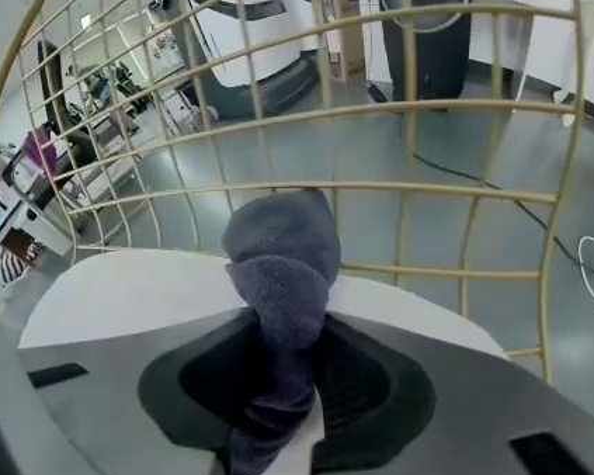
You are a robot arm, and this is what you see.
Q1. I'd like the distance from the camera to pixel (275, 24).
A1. approximately 875 mm

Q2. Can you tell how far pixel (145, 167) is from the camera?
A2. approximately 1324 mm

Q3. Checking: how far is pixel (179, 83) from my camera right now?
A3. approximately 1446 mm

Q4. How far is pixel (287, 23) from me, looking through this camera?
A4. approximately 951 mm

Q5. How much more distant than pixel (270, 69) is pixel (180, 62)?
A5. approximately 296 mm

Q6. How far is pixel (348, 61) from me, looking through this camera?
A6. approximately 1151 mm

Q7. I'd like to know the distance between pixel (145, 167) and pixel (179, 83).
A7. approximately 872 mm

